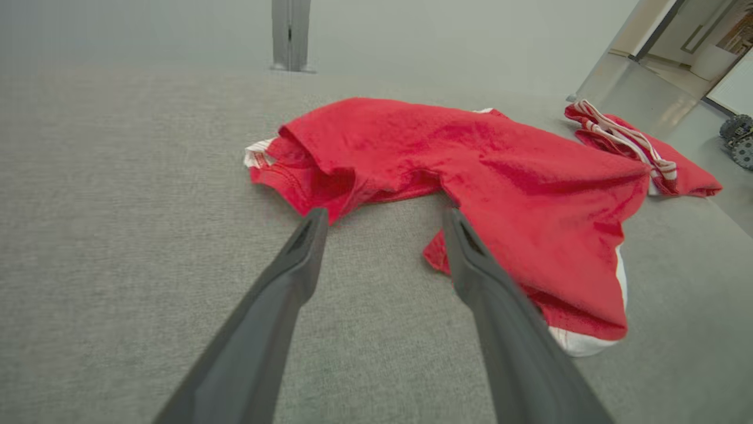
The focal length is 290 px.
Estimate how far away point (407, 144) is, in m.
0.247
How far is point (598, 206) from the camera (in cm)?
26.2
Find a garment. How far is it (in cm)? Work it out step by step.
Location: (547, 193)
Endpoints: (271, 139), (621, 263)
Span in pixels = sqrt((621 - 271)^2 + (263 - 139)^2) = 371 px
Real span: about 31.4 cm
Depth = focal length * real span / span in pixels = 290 * 31.4 / 371 = 24.5 cm
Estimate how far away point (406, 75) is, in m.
0.768
